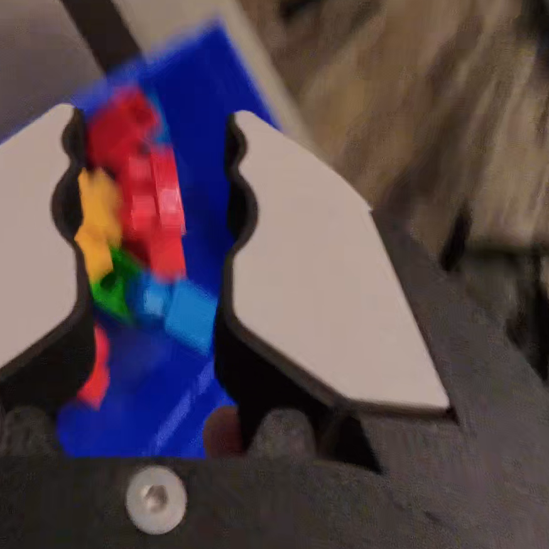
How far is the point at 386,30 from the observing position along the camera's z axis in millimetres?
2276

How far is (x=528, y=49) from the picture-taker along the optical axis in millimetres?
3645

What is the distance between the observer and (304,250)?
0.294 ft

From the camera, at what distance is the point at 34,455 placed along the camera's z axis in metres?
0.058

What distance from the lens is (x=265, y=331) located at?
7.7cm

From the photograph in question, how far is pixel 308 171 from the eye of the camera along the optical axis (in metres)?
0.106

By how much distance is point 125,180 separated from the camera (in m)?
0.332
